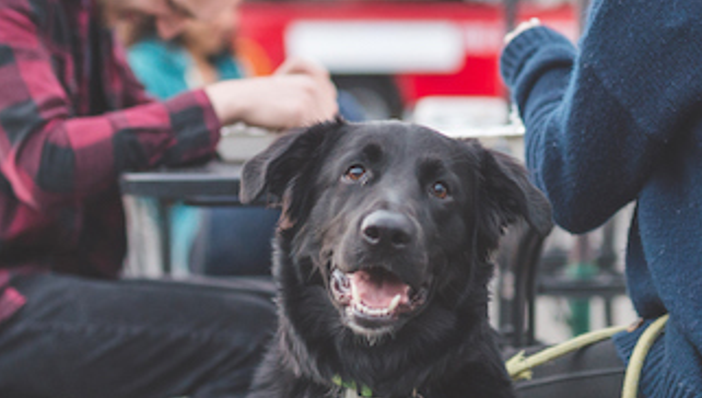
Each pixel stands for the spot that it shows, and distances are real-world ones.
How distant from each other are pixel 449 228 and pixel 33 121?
30.2 inches

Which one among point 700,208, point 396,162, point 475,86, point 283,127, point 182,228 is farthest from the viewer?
point 475,86

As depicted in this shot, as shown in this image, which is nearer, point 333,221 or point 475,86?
point 333,221

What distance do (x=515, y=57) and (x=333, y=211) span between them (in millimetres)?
416

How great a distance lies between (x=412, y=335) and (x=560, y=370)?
11.1 inches

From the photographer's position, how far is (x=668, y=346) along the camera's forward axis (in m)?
1.67

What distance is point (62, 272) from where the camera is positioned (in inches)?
93.9

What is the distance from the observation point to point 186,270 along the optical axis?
432 centimetres

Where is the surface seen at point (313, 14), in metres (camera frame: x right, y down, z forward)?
(-0.40, -2.00, 12.57)

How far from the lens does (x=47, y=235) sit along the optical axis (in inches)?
90.4

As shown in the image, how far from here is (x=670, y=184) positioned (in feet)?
5.38

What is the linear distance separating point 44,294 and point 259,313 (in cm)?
39

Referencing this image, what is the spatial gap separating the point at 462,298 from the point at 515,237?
1.13 m

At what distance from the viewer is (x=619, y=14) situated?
150 cm

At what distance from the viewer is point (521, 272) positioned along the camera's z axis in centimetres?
232

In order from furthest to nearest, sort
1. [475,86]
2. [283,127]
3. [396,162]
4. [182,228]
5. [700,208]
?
1. [475,86]
2. [182,228]
3. [283,127]
4. [396,162]
5. [700,208]

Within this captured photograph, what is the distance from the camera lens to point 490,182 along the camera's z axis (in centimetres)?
191

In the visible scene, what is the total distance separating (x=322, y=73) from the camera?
95.1 inches

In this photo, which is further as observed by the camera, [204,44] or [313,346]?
[204,44]

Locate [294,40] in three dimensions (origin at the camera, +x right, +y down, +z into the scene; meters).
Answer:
(-0.62, -1.73, 12.65)

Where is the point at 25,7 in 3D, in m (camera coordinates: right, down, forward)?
(-0.61, -0.36, 2.17)

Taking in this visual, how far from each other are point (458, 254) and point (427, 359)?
170 mm

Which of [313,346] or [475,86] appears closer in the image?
[313,346]
